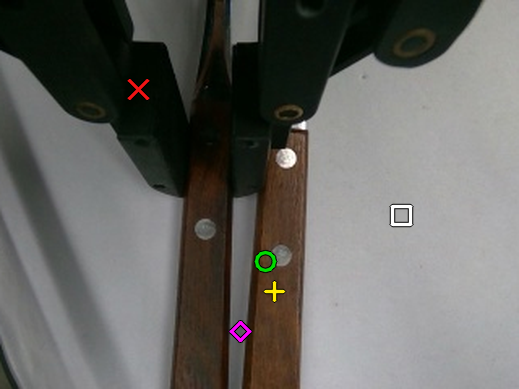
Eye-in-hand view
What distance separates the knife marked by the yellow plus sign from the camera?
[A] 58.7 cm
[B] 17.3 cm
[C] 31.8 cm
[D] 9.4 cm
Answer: D
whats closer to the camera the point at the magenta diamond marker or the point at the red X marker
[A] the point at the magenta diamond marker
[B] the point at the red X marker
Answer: B
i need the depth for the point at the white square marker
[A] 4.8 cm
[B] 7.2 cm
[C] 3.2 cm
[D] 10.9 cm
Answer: D
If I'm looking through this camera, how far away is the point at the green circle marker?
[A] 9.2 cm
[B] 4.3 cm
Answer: A
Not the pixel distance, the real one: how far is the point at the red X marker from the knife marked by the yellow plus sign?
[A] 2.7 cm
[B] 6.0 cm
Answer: B
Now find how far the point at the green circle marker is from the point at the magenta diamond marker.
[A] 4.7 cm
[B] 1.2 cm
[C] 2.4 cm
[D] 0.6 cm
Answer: C
